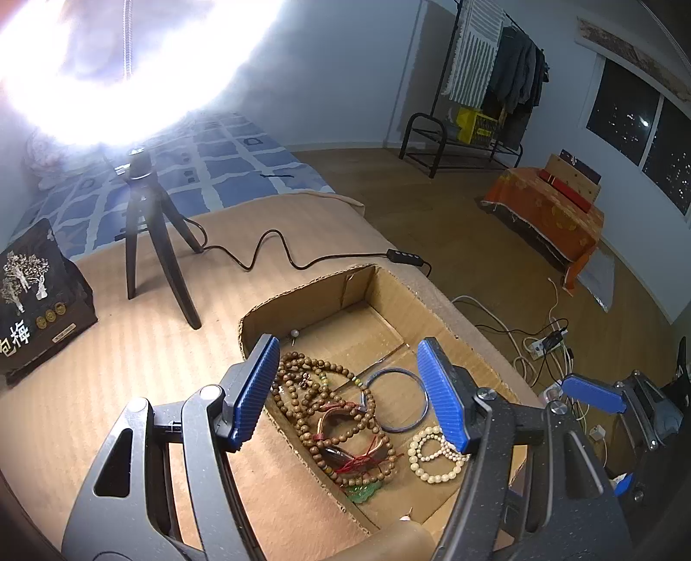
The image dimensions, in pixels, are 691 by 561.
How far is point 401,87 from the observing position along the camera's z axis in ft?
5.270

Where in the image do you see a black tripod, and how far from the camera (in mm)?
(154, 231), 218 mm

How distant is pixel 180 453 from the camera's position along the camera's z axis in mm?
165

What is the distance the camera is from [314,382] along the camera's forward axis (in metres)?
0.239

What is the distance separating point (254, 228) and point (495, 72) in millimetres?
2126

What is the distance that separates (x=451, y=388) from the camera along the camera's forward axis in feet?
0.256

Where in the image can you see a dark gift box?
(34, 297)

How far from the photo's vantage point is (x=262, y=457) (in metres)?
0.185

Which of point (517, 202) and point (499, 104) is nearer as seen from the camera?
point (517, 202)

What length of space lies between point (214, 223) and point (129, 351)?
254 millimetres

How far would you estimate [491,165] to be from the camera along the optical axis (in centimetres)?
233.3

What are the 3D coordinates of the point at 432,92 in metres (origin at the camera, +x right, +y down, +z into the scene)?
(0.707, -1.479, 1.746)

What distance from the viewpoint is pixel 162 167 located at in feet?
1.899

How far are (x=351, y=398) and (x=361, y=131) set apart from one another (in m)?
1.897

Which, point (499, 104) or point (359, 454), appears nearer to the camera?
point (359, 454)

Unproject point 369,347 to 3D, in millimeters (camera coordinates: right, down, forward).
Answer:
(25, 82, 281)

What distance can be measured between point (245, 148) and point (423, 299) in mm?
697

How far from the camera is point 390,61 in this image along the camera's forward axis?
140.8cm

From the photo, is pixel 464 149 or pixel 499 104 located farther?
pixel 464 149

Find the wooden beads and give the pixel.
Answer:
[328, 414]
